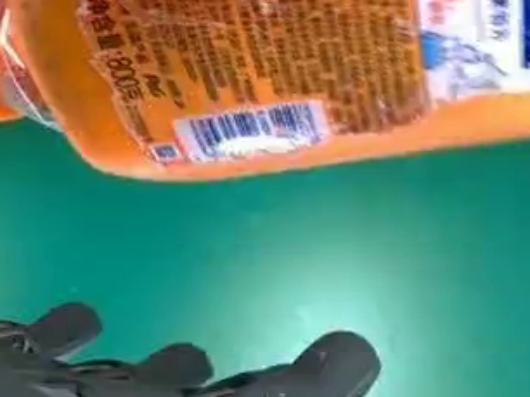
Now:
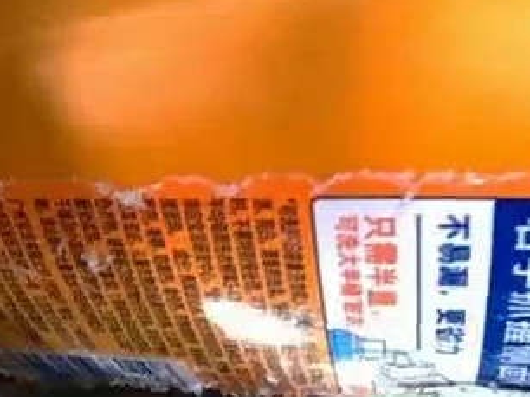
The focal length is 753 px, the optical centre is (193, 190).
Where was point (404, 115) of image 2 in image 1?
out of view
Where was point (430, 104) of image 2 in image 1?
out of view
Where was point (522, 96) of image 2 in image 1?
out of view
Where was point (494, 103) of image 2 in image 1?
out of view
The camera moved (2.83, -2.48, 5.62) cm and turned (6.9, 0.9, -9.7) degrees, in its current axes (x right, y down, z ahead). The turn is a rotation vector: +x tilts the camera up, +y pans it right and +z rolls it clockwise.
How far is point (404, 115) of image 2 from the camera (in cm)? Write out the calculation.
In image 1: out of view, so can't triangulate
Estimated depth ≈ 7.2 cm
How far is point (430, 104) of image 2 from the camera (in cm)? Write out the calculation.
In image 1: out of view, so can't triangulate
Estimated depth ≈ 7.1 cm
